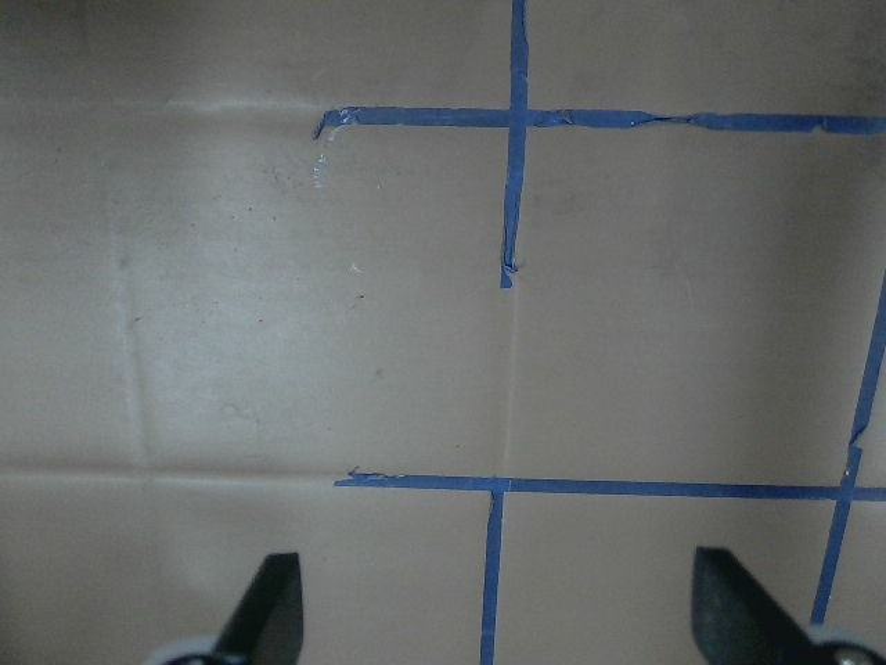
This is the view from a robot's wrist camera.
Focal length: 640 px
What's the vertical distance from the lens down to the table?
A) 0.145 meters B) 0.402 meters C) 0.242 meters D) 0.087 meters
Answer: B) 0.402 meters
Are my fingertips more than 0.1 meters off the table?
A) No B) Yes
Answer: B) Yes
